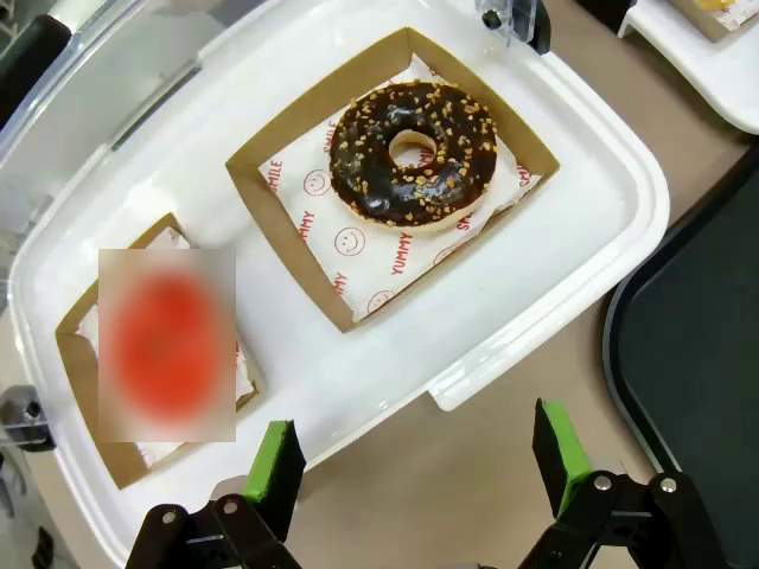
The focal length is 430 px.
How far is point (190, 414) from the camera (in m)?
0.24
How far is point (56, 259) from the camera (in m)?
0.31
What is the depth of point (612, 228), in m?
0.22
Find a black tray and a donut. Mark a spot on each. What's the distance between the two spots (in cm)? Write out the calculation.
Black tray: pixel (681, 328), depth ≈ 21.1 cm
Donut: pixel (433, 115), depth ≈ 21.7 cm
Difference across the image ≈ 19.1 cm
Depth difference = 21.7 - 21.1 = 0.6 cm
Distance = sqrt(difference across the image^2 + depth difference^2) = sqrt(19.1^2 + 0.6^2) = 19.1 cm
